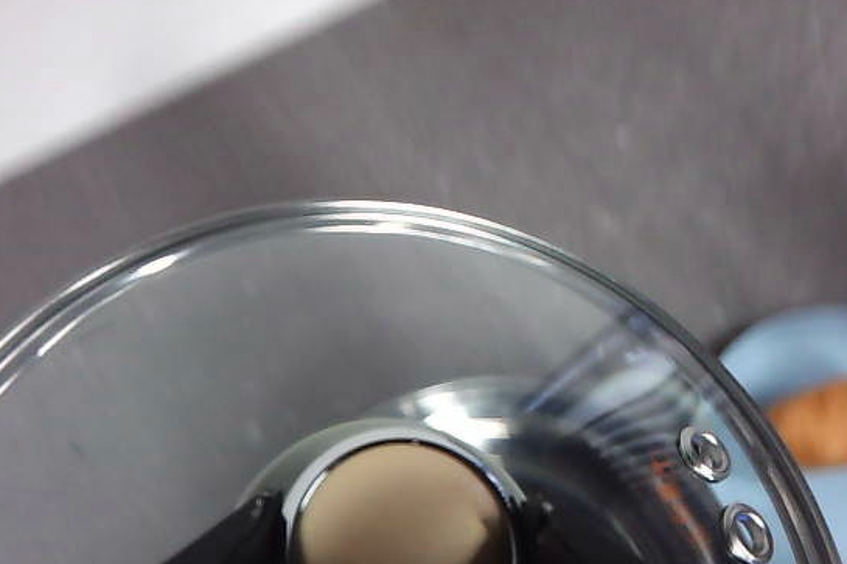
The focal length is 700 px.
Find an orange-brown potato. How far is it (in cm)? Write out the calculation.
Location: (830, 424)
Edge pixels: (824, 383), (838, 463)
Span in pixels = √((838 - 824)² + (463 - 383)²) = 81 px
Actual span ≈ 5.4 cm
Distance from the camera = focal length · actual span / span in pixels = 700 · 5.4 / 81 = 46.7 cm
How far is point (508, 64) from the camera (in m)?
0.64
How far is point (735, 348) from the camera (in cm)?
51.4
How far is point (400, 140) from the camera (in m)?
0.62
